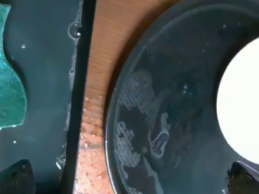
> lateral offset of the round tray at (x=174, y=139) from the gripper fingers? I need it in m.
right 0.059 meters
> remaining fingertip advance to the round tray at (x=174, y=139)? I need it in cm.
around 19.4 centimeters
